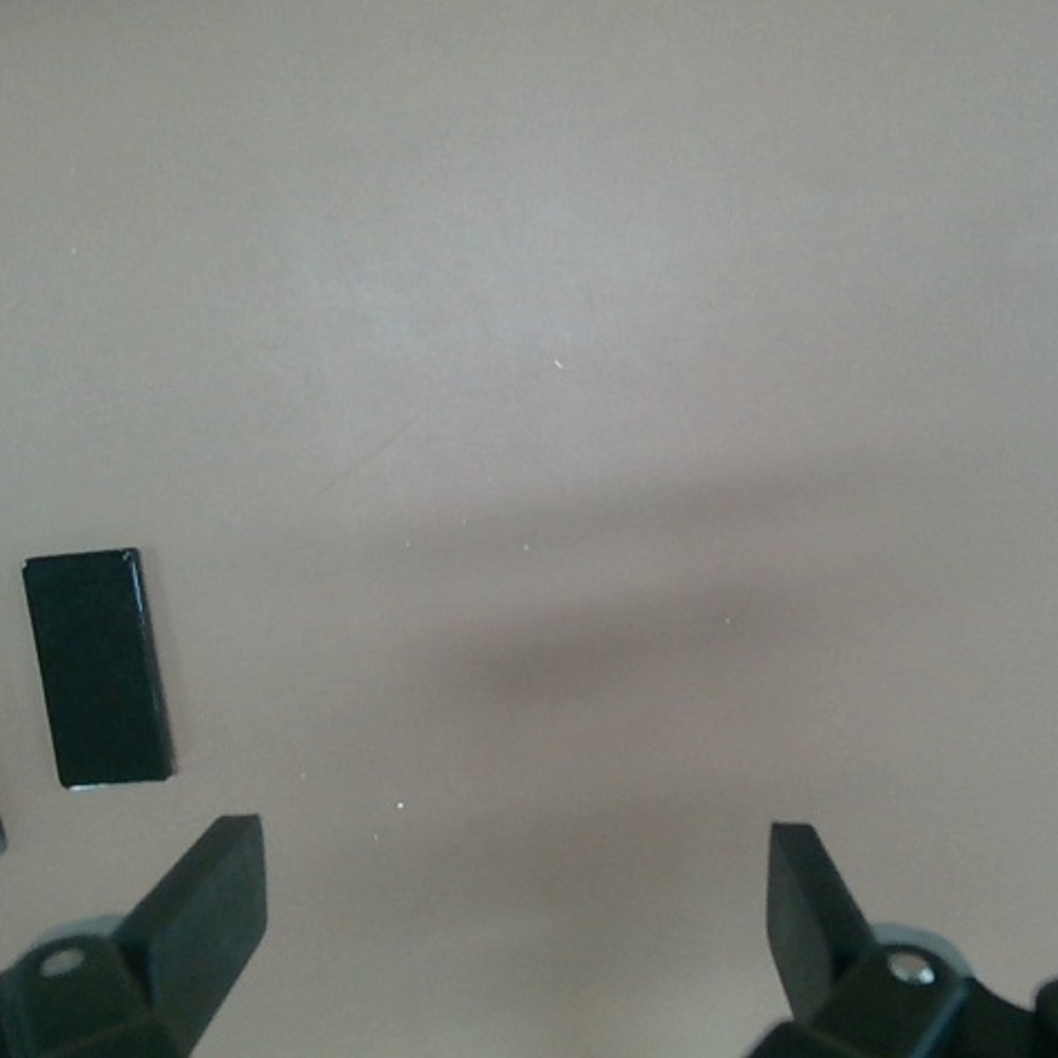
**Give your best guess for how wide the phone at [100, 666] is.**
7.6 centimetres.

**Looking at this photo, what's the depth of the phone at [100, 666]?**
55.8 centimetres.

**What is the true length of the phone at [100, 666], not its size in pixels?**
15.9 centimetres.

